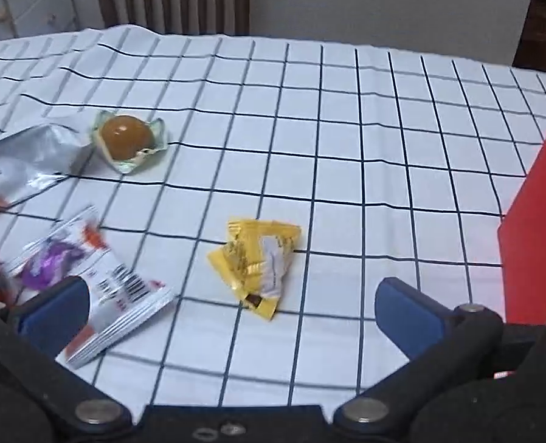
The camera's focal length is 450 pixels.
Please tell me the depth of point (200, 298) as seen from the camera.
285 millimeters

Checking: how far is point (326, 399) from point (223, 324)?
78 millimeters

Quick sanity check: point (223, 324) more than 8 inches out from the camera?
yes

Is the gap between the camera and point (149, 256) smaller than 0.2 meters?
no

